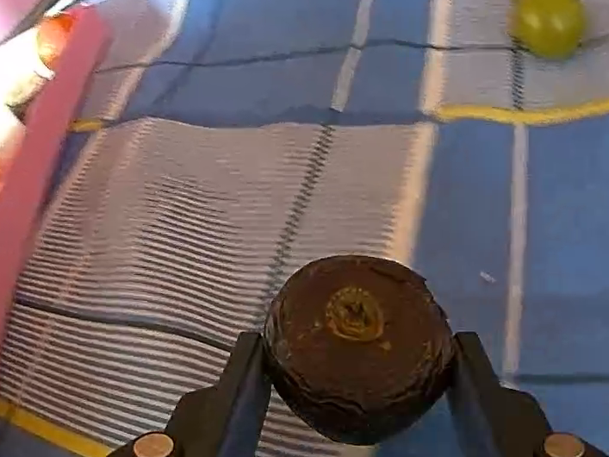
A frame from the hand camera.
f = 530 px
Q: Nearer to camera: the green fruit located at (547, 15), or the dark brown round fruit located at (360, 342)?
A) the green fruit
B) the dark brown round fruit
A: B) the dark brown round fruit
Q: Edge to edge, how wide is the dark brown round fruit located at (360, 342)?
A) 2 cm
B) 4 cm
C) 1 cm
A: B) 4 cm
